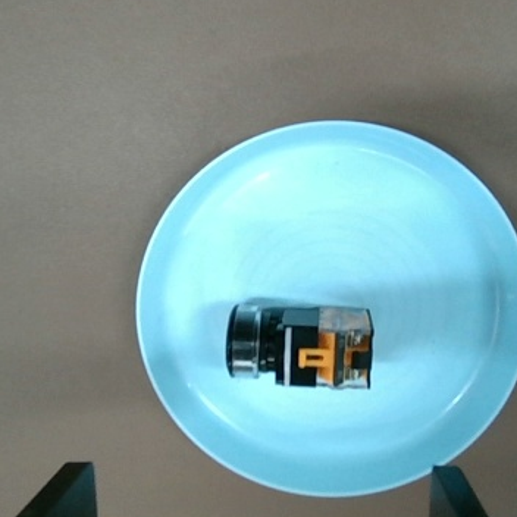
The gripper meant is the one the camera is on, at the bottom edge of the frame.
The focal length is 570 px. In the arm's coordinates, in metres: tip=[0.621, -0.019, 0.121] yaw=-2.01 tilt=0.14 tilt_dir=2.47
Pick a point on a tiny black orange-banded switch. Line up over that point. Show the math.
Tiny black orange-banded switch: pixel (304, 347)
Where the gripper would land: (281, 374)
Gap right in the image ≈ 0.010 m
Gap up in the image ≈ 0.011 m
Image right, in the arm's axes = (cos(yaw), sin(yaw)) = (cos(-2.01), sin(-2.01)) = (-0.425, -0.905)
Image up, in the arm's axes = (-sin(yaw), cos(yaw)) = (0.905, -0.425)
Move = gap right × image right + gap up × image up = 0.010 × (-0.425, -0.905) + 0.011 × (0.905, -0.425) = (0.006, -0.014) m
Goal = tip + move = (0.621, -0.019) + (0.006, -0.014) = (0.627, -0.033) m
Length of the move = √(0.006² + (-0.014)²) = 0.015 m
Lined up before moving (within 0.02 m)? 0.015 < 0.02, so yes
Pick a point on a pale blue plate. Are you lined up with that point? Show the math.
Pale blue plate: pixel (472, 229)
Where the gripper would land: (281, 374)
Gap right in the image ≈ 0.089 m
Gap up in the image ≈ 0.060 m
Image right, in the arm's axes = (cos(yaw), sin(yaw)) = (cos(-2.01), sin(-2.01)) = (-0.425, -0.905)
Image up, in the arm's axes = (-sin(yaw), cos(yaw)) = (0.905, -0.425)
Move = gap right × image right + gap up × image up = 0.089 × (-0.425, -0.905) + 0.060 × (0.905, -0.425) = (0.016, -0.106) m
Goal = tip + move = (0.621, -0.019) + (0.016, -0.106) = (0.637, -0.125) m
Length of the move = √(0.016² + (-0.106)²) = 0.107 m
Lined up (within 0.02 m)? 0.107 ≥ 0.02, so no
